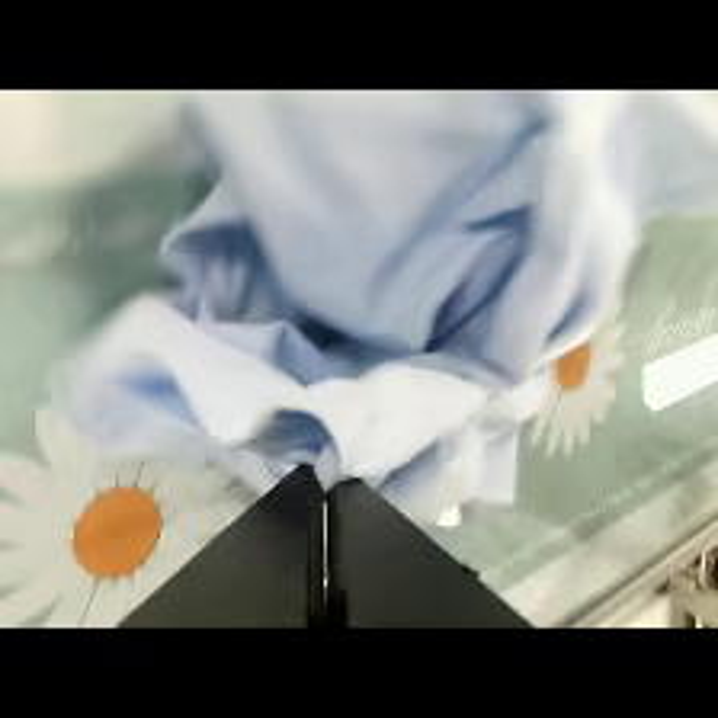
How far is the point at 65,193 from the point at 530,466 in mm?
331

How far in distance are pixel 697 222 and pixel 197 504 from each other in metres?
0.44

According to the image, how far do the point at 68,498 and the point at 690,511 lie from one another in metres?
0.53

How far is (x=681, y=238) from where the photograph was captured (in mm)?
559

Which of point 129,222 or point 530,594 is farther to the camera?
point 530,594

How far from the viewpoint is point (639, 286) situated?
533 mm

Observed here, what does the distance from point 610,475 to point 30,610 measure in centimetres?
40.4

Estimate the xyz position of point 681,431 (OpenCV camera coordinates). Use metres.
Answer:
(0.273, 0.047, 0.607)

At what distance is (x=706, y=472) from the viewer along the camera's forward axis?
0.65 meters

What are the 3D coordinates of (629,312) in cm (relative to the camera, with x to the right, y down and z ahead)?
(20.4, -4.1, 53.1)

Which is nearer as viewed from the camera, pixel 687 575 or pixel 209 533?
pixel 209 533

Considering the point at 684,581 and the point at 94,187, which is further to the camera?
the point at 684,581

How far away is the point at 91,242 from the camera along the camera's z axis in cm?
28.5

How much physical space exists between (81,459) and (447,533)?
0.752 feet

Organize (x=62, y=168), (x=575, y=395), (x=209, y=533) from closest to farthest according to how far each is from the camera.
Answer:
(x=62, y=168) → (x=209, y=533) → (x=575, y=395)

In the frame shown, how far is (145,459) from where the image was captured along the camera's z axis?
318 millimetres

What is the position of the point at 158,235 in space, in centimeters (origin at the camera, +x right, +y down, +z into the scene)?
(-6.9, -5.3, 30.2)

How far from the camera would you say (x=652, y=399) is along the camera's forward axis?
0.57m

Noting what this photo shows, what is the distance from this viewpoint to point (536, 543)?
50.6 centimetres

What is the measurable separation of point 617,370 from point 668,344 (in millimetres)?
67

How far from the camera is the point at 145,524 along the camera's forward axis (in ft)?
1.06

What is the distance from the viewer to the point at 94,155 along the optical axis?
10.94 inches

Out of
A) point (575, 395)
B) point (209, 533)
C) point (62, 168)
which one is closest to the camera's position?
point (62, 168)
